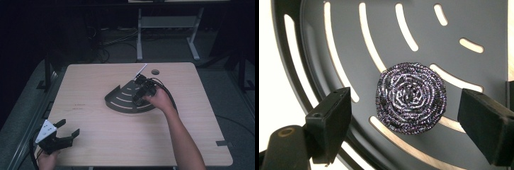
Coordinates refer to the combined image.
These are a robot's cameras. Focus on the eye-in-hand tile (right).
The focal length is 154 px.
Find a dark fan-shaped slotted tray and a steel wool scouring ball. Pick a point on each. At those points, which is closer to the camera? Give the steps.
Dark fan-shaped slotted tray: at (469, 21), depth ≈ 15.5 cm
Steel wool scouring ball: at (411, 98), depth ≈ 11.4 cm
Comparison: 11.4 < 15.5
Answer: steel wool scouring ball
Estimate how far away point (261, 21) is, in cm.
17.8
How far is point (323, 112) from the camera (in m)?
0.067
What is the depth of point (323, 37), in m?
0.167
